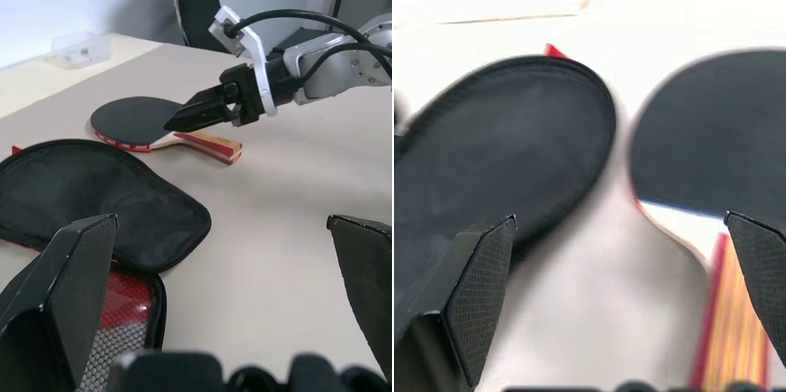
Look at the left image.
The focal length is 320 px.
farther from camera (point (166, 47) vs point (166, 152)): point (166, 47)
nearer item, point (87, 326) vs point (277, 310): point (87, 326)
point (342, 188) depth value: 39.0 cm
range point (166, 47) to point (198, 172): 58.5 cm
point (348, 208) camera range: 36.3 cm
